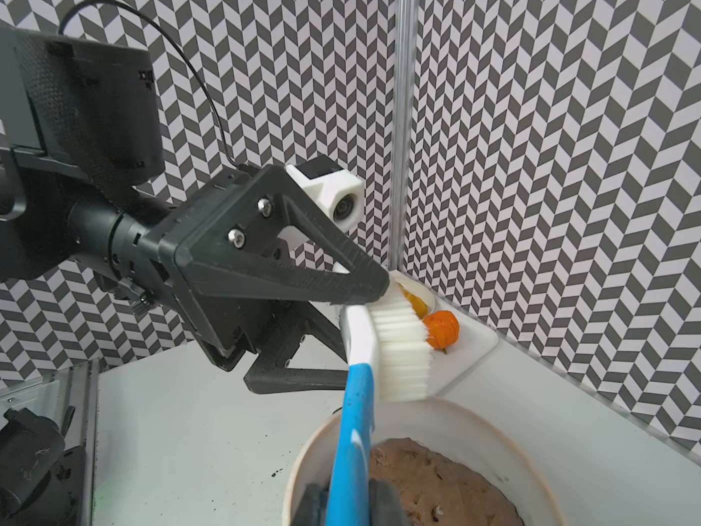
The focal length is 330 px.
Which gripper-frame move puts the fingers right at the white-bristled brush @ 363,387?
0.8 cm right, 0.9 cm up, 3.1 cm forward
